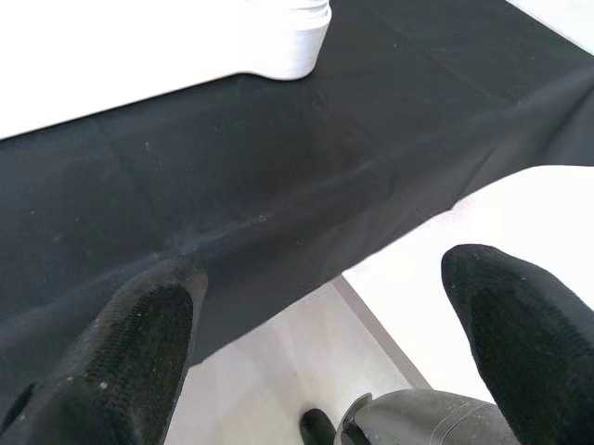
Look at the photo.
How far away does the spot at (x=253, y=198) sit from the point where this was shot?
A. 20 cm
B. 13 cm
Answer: A
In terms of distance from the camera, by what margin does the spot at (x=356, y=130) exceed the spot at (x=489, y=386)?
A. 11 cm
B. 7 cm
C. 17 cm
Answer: C
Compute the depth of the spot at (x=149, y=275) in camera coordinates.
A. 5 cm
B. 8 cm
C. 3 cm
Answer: B
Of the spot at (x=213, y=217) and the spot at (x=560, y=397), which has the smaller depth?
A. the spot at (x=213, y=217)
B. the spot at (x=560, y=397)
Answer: B
